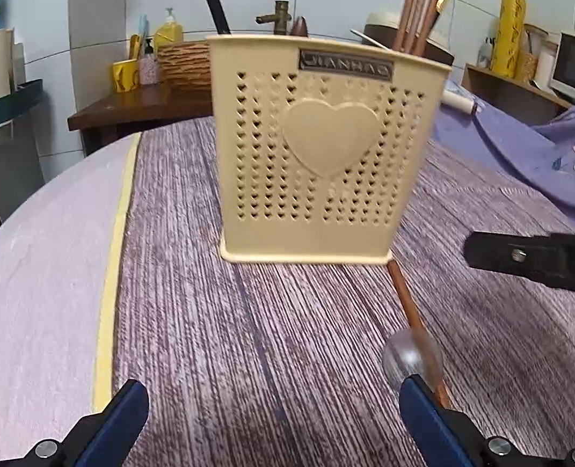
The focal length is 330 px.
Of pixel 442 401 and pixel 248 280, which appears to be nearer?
pixel 442 401

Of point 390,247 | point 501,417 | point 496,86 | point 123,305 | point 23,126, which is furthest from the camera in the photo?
point 496,86

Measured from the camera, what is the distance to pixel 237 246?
0.234 metres

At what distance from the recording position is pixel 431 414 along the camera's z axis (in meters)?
0.080

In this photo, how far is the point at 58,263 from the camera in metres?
0.220

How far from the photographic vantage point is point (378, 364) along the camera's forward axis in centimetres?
17.3

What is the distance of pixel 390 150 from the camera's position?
0.195 metres

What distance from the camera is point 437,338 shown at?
0.627 ft

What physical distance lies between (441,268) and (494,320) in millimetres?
64

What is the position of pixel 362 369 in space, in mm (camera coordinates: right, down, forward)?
(43, 75, 170)

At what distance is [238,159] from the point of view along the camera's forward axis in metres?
0.194

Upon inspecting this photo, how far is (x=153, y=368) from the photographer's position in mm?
158

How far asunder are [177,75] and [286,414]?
2.661ft

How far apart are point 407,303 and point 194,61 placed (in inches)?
28.53

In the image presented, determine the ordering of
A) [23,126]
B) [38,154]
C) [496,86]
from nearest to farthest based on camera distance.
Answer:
[23,126] < [38,154] < [496,86]

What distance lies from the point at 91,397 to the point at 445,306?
0.237 m

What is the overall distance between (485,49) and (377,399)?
1.407 m

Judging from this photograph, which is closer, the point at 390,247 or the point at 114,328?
the point at 114,328

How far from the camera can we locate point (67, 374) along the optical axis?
145 millimetres

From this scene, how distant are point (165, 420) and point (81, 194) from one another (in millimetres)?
278

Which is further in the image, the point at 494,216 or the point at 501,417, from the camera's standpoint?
the point at 494,216

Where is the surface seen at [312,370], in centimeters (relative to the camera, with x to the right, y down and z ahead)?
(1.4, 7.4, 16.7)

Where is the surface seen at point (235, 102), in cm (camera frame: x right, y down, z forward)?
(-2.8, -7.3, 17.2)
